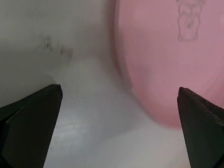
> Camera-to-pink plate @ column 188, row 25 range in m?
0.214
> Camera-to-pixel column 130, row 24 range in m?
0.175
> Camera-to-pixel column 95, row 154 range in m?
0.191
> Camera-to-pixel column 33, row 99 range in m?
0.118
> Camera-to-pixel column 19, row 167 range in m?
0.103
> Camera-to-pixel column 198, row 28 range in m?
0.223
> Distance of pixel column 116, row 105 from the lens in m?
0.190
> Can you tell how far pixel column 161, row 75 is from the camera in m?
0.210
